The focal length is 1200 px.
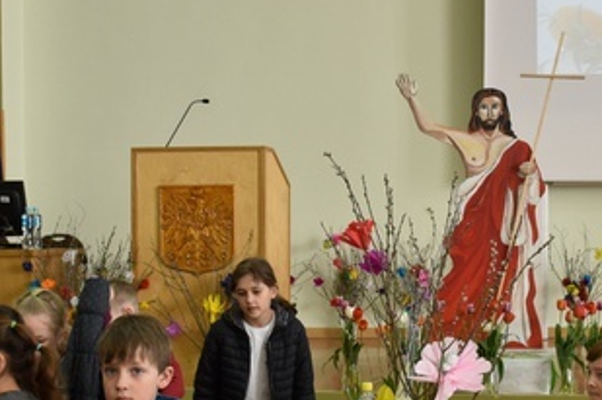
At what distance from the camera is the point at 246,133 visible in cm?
950

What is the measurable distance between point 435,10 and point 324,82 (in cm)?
102

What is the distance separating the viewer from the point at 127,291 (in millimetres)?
5127

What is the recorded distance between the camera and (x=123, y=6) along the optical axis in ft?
31.6

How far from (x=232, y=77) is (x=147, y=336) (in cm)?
659

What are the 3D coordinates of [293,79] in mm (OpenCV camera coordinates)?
(-57, -937, 9480)

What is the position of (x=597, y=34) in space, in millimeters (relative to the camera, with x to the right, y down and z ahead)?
(2259, -1258, 9191)

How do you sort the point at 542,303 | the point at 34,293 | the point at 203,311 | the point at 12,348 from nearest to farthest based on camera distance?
1. the point at 12,348
2. the point at 34,293
3. the point at 203,311
4. the point at 542,303

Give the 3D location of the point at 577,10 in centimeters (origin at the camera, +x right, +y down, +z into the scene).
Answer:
(211, -143, 920)

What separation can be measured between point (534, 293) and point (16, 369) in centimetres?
593

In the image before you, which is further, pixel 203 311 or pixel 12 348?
pixel 203 311

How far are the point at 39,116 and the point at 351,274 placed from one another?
2902 millimetres

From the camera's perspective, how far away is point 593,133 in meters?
9.08

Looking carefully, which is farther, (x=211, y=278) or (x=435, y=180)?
(x=435, y=180)

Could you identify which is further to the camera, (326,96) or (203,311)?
(326,96)

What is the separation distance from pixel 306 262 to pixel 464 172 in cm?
147

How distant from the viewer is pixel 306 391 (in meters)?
5.14

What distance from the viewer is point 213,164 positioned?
6616mm

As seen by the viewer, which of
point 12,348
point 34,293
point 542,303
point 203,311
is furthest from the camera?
point 542,303

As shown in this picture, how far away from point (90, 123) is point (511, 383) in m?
4.53

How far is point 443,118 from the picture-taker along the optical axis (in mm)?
9345

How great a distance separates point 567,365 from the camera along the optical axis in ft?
22.0

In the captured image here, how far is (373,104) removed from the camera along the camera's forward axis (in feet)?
30.9
